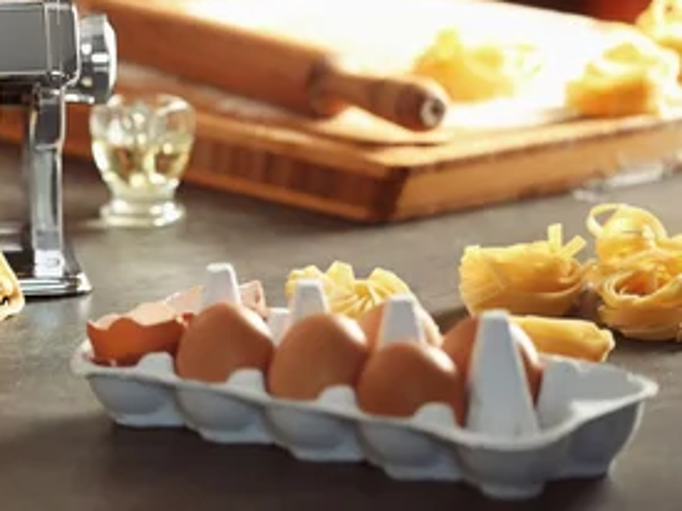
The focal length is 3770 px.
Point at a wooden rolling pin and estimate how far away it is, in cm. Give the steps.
Location: (256, 60)
Endpoints: (73, 1), (440, 120)
Apparent span = sqrt((440 - 73)**2 + (120 - 1)**2) = 386 px
True span ~ 23.3 cm
Depth = focal length * true span / apparent span = 3770 * 23.3 / 386 = 227.6 cm
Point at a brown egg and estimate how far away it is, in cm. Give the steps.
Location: (410, 380)
Endpoints: (358, 380), (465, 385)
Apparent span = sqrt((465 - 358)**2 + (385 - 380)**2) = 107 px
True span ~ 4.7 cm
Depth = focal length * true span / apparent span = 3770 * 4.7 / 107 = 165.6 cm
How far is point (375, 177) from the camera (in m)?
2.12
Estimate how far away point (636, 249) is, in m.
1.94
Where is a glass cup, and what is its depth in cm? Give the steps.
Location: (142, 157)
Endpoints: (140, 226), (145, 97)
Apparent span = sqrt((145 - 140)**2 + (226 - 97)**2) = 129 px
True span ~ 7.4 cm
Depth = focal length * true span / apparent span = 3770 * 7.4 / 129 = 216.3 cm
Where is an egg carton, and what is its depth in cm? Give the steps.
Location: (415, 442)
Endpoints: (73, 368), (633, 427)
Apparent span = sqrt((633 - 73)**2 + (427 - 368)**2) = 563 px
True span ~ 24.7 cm
Depth = focal length * true span / apparent span = 3770 * 24.7 / 563 = 165.4 cm
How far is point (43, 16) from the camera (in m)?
1.88
